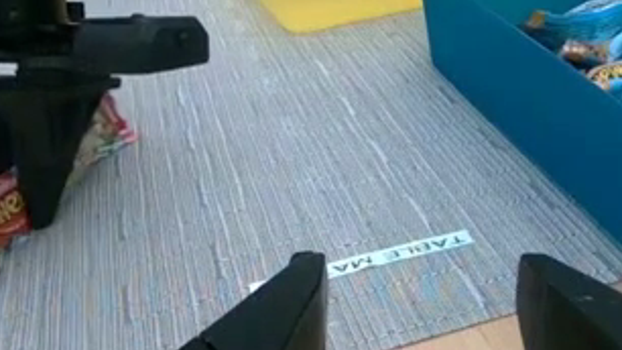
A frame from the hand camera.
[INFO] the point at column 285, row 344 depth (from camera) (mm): 72
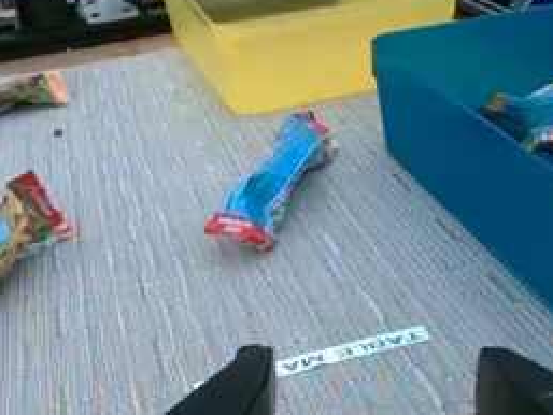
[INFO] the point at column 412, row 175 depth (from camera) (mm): 409
